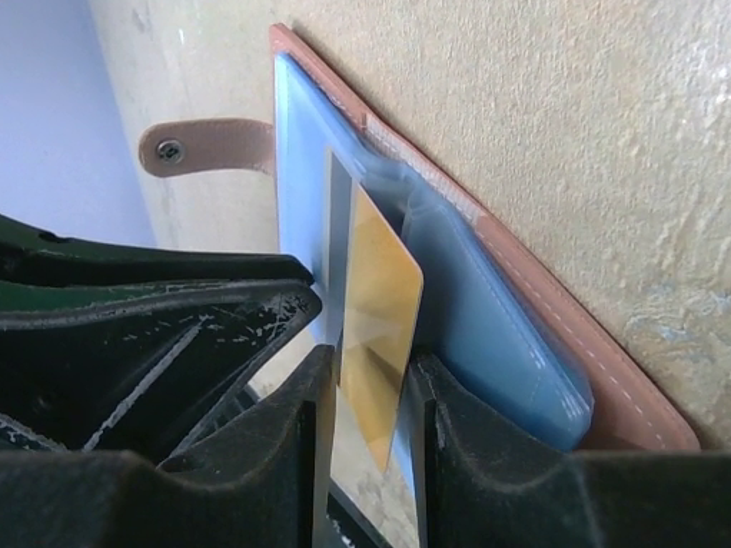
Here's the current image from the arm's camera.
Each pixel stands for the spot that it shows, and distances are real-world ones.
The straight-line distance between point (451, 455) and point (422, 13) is 88 millimeters.
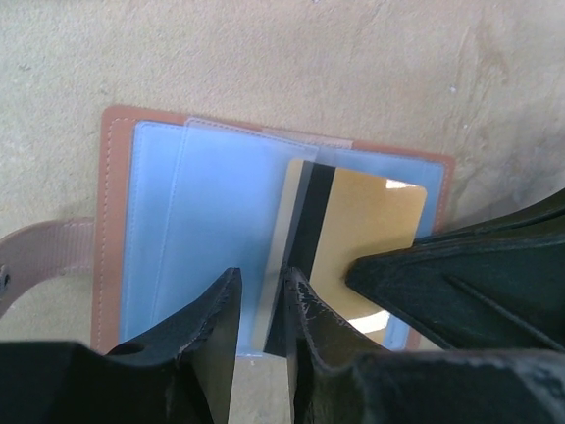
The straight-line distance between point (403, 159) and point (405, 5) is 68 millimeters.
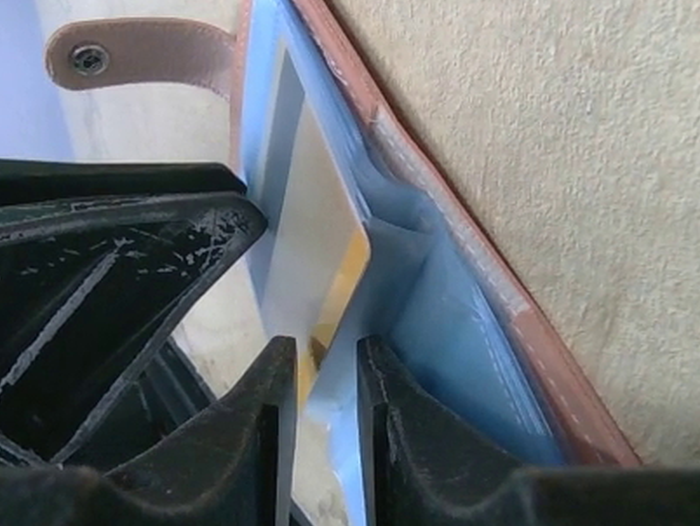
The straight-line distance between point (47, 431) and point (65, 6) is 379 millimeters.
